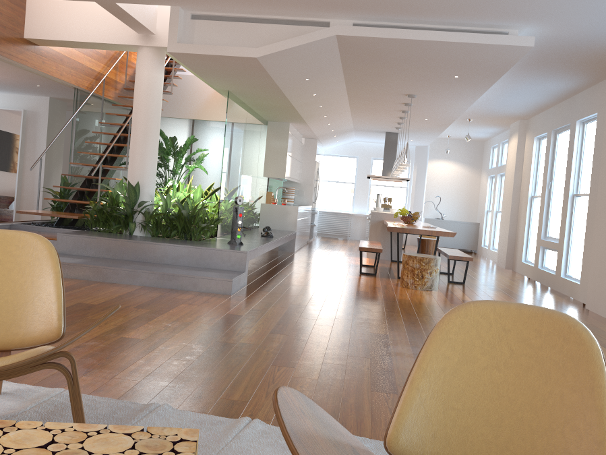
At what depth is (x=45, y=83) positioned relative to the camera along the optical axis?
899 cm

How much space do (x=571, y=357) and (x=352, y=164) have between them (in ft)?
46.5

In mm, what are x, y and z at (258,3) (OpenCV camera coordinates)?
(-404, -2038, 5399)

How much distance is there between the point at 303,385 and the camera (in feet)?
10.3

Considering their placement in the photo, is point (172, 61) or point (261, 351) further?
point (172, 61)

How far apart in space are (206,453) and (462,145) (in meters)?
13.4

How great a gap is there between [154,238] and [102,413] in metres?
4.36

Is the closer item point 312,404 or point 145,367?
point 312,404

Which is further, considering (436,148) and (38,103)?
(436,148)

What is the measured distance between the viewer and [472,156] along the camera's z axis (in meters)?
14.6

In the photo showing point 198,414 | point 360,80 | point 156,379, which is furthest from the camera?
point 360,80

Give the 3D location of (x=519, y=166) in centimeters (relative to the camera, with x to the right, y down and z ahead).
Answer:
(390, -110, 1072)

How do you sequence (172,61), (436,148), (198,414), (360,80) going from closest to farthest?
1. (198,414)
2. (360,80)
3. (172,61)
4. (436,148)

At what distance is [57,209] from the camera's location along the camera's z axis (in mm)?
7950

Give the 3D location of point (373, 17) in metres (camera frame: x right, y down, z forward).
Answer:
(0.66, -1.95, 5.53)

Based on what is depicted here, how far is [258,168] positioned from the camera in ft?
33.2

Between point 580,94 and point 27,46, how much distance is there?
708 centimetres

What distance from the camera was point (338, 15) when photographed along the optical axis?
5549 mm

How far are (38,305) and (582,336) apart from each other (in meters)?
2.01

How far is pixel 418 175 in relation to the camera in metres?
15.2

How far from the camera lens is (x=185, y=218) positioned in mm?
6855

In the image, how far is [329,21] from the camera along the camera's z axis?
570 cm

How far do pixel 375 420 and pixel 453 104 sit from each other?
6.78m
